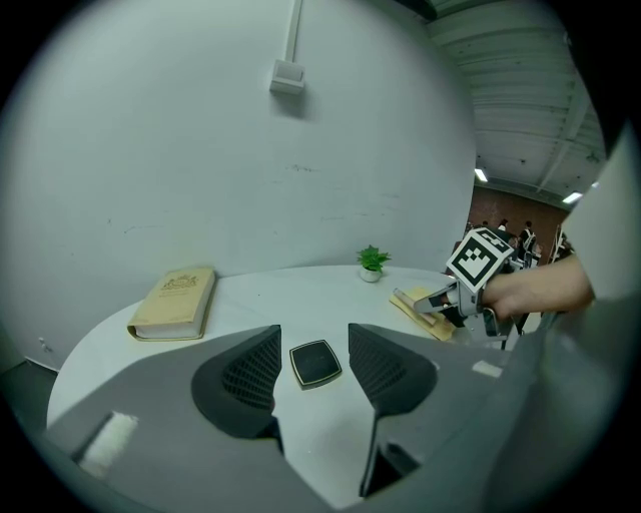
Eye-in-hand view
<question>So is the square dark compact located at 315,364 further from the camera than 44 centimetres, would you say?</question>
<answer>no</answer>
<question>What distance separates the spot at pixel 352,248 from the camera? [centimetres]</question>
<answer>Maybe 60.3 centimetres.</answer>
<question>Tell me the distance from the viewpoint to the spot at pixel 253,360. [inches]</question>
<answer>The depth is 2.5 inches.</answer>
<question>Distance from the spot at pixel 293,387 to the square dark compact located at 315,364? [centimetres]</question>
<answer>Close to 4.7 centimetres.</answer>
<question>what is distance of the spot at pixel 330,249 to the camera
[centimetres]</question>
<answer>Roughly 55.8 centimetres from the viewpoint.</answer>
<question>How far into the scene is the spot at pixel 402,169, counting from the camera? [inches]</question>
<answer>Roughly 22.7 inches from the viewpoint.</answer>
